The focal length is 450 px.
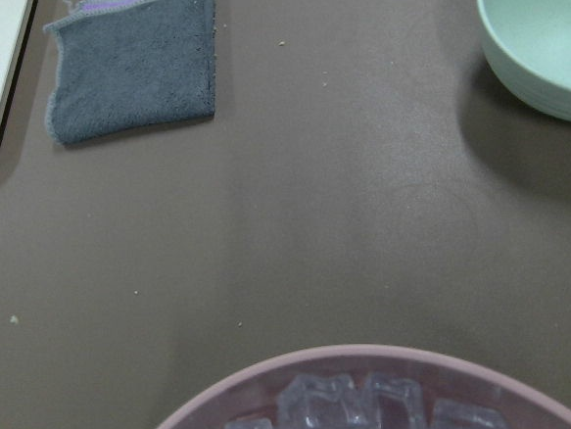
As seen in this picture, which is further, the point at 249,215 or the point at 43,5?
the point at 43,5

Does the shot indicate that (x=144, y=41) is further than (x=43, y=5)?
No

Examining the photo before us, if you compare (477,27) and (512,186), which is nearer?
(512,186)

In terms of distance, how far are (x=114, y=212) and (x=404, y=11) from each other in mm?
241

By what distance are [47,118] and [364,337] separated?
26.3 centimetres

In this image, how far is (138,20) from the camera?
0.352 m

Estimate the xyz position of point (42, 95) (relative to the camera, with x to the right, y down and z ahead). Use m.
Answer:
(-0.191, -0.094, 0.356)

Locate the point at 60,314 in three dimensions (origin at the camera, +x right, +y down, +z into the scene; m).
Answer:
(-0.140, 0.063, 0.281)

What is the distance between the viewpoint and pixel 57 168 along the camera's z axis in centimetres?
32.5

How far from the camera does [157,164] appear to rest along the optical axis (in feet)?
1.014

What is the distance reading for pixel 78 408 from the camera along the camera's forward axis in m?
0.257

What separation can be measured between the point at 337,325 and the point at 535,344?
97 mm

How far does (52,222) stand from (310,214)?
178 millimetres

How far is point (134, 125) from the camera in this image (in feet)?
1.039

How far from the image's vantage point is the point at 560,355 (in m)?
0.219

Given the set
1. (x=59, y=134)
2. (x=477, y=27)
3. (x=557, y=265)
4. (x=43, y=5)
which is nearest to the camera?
(x=557, y=265)

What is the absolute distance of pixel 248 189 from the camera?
287 millimetres

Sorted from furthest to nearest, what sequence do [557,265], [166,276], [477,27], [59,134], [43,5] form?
[43,5] > [59,134] > [477,27] > [166,276] > [557,265]

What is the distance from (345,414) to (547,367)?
0.120 m

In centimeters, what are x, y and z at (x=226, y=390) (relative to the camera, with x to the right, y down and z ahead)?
(-1.9, 5.8, 14.9)

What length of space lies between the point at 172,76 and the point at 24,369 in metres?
0.212

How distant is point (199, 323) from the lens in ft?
0.857

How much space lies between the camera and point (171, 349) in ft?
0.849
